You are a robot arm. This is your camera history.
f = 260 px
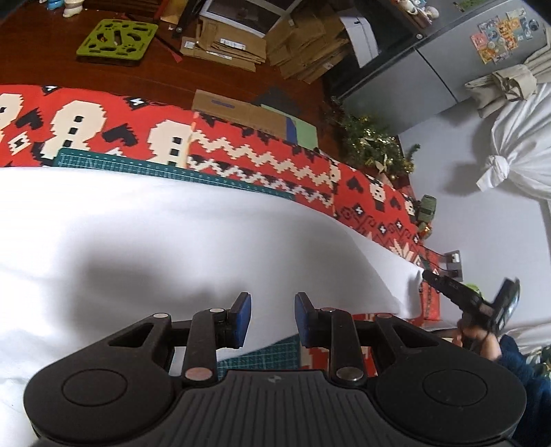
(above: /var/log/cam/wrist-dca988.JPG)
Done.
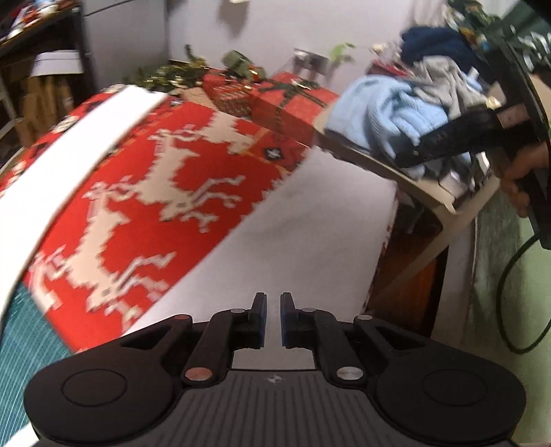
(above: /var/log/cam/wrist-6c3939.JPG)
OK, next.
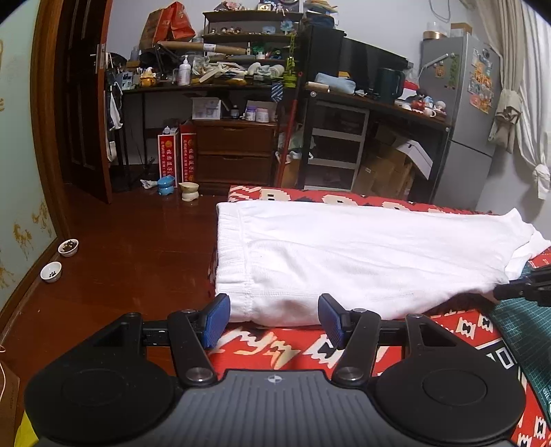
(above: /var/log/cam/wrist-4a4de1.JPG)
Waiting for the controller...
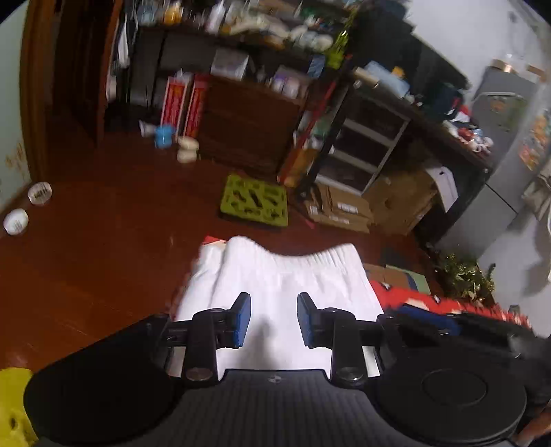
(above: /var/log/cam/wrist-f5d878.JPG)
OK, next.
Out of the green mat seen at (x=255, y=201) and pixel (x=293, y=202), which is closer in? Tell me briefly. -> The green mat seen at (x=255, y=201) is nearer.
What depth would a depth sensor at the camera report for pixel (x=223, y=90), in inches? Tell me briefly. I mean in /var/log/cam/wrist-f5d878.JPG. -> About 44.1 inches from the camera.
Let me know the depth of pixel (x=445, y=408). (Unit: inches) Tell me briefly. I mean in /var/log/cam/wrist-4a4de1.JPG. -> Close to 1.6 inches.
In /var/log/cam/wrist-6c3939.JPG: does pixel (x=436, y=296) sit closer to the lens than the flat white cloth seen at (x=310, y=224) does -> no
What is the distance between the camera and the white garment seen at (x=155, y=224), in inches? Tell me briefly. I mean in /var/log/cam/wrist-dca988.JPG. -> 8.6 inches, roughly.
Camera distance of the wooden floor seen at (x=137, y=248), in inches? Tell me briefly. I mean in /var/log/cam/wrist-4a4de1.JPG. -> About 42.3 inches.
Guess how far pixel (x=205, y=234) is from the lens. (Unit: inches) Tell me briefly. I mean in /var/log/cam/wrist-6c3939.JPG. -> About 8.9 inches.
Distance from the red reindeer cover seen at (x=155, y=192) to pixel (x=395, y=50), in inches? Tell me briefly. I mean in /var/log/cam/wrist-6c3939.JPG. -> My estimate is 29.7 inches.
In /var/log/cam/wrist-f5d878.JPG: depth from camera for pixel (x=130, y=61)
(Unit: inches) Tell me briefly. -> Somewhere near 37.2 inches.
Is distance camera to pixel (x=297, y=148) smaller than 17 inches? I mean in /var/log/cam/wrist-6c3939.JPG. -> yes
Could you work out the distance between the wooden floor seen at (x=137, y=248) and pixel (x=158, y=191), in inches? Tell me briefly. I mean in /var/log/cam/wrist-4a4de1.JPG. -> Best guess: 26.6 inches.
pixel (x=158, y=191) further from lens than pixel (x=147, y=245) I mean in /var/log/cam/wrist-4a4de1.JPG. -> yes
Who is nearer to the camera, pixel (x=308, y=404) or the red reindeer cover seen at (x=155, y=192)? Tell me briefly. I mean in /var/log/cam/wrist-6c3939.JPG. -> Pretty sure it's pixel (x=308, y=404).
